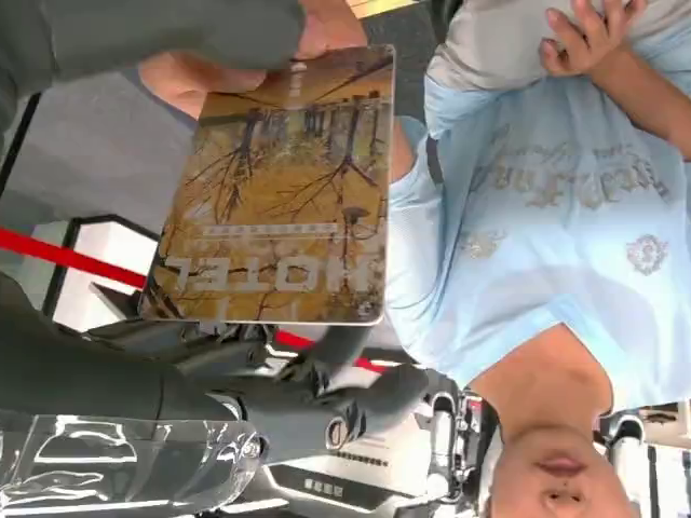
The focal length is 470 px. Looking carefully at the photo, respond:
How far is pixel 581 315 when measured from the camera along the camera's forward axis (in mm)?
583

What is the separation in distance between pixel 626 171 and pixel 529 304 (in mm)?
193

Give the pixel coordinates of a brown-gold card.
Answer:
[282, 194]

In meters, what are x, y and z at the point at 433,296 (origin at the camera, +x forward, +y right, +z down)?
(0.650, 0.118, 0.051)

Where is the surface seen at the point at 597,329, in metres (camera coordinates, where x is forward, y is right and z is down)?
(0.582, 0.300, 0.085)

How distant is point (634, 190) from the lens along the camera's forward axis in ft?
1.872

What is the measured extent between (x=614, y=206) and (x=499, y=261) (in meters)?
0.143

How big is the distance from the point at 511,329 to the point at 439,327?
0.091m

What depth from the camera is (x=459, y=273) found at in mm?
637

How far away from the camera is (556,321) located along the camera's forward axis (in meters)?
0.587

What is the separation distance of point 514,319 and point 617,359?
0.125 metres

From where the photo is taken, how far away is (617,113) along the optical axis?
0.606 meters

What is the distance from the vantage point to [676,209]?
0.561 metres

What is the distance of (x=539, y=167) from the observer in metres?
0.610

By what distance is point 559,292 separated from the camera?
0.591 metres
